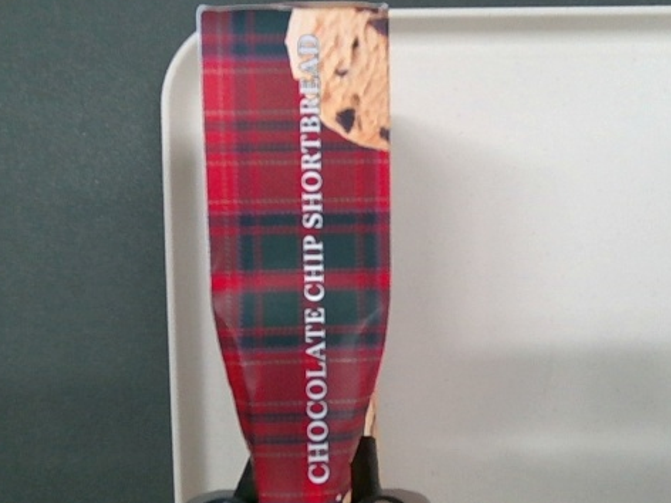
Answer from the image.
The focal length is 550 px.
In this photo, of the surface at (321, 493) and the surface at (100, 30), the one closer to the camera is the surface at (321, 493).
In this photo, of the surface at (528, 165) and the surface at (339, 502), the one closer to the camera is the surface at (339, 502).
The segment joining the surface at (321, 493) and the surface at (100, 30) has a length of 193 millimetres.
In this image, the depth of the surface at (121, 20) is roughly 221 millimetres.
The z-distance from the camera to the surface at (555, 411) is 218 millimetres.
The image puts the surface at (449, 145) at a depth of 217 millimetres.
As the crow flies, the surface at (121, 20) to the surface at (555, 411) is 231 millimetres.
